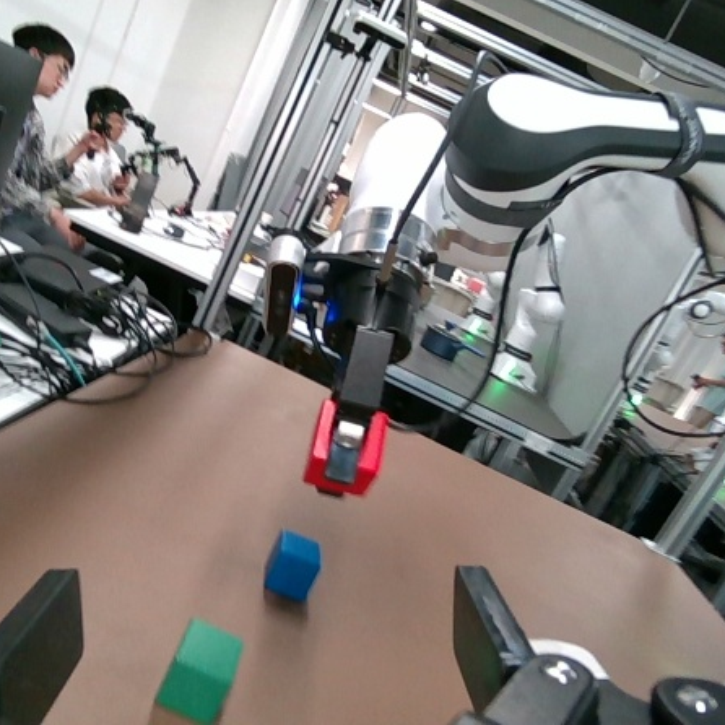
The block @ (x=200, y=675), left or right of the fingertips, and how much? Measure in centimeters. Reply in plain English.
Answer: The side-to-side move that centers the gripper on the block @ (x=200, y=675) is 7.5 centimetres to the left.
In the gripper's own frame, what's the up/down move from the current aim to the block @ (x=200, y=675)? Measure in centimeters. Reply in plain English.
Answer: In the tool frame, the up-or-down offset from the tool line to the block @ (x=200, y=675) is 22.8 centimetres down.
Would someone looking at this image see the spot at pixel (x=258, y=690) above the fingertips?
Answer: No.
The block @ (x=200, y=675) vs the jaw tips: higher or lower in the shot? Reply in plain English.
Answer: In the shot, the block @ (x=200, y=675) appears lower than the jaw tips.
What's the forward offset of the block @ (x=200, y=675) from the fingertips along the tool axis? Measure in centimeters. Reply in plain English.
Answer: For the fingertips to be even with the block @ (x=200, y=675), the arm must advance 30.8 centimetres.
